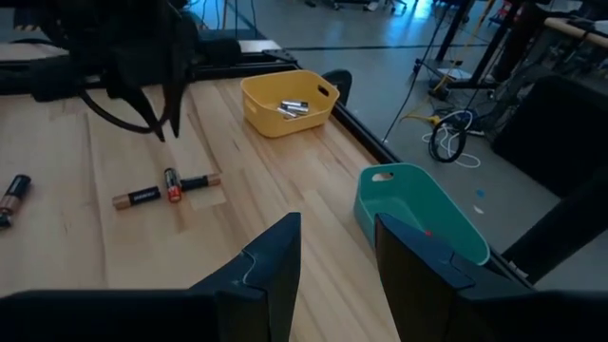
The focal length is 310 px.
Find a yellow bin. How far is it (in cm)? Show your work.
Location: (298, 85)
Edges: (244, 109), (338, 96)
Size in pixels = √((338 − 244)² + (109 − 96)²) = 95 px
Actual size ≈ 16.3 cm
Distance from the camera = focal length × actual size / size in pixels = 310 × 16.3 / 95 = 53.2 cm
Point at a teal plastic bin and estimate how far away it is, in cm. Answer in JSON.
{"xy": [404, 194], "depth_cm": 42.9}
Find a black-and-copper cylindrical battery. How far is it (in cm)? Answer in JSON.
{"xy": [172, 179], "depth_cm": 37.7}
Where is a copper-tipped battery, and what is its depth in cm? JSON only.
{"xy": [146, 195], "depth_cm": 35.4}
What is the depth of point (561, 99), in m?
1.860
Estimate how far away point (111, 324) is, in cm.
3.6
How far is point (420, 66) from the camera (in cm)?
310.0
